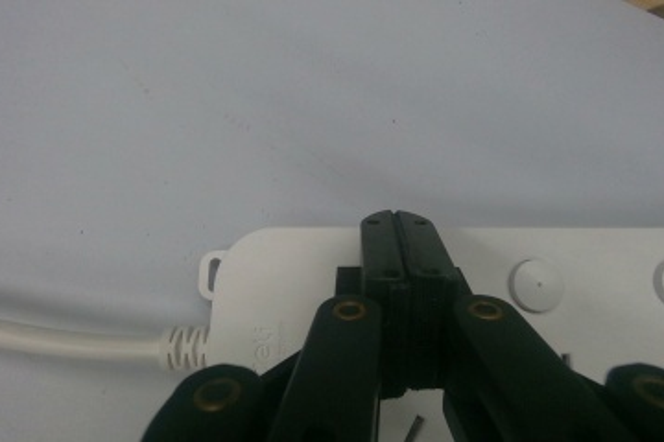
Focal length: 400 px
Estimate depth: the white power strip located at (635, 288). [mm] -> 114 millimeters.
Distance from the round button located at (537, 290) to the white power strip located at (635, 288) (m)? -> 0.029 meters.
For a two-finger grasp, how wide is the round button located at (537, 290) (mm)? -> 15 millimeters.
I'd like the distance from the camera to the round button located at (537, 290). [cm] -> 11.2 centimeters.
